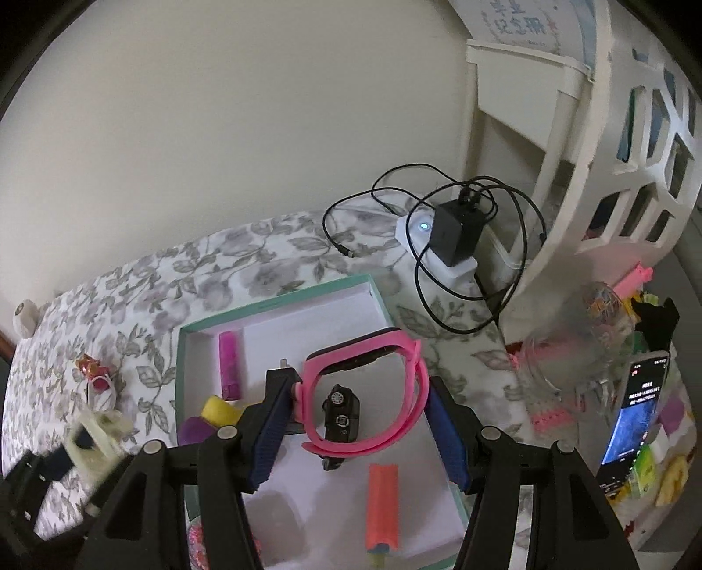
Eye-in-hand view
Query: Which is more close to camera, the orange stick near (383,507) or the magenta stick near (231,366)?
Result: orange stick
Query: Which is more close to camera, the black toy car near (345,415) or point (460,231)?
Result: black toy car near (345,415)
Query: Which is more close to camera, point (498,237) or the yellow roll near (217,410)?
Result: yellow roll near (217,410)
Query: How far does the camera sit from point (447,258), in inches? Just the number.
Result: 11.0
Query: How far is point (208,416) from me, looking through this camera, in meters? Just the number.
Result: 0.190
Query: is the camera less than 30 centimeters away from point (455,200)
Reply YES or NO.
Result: YES
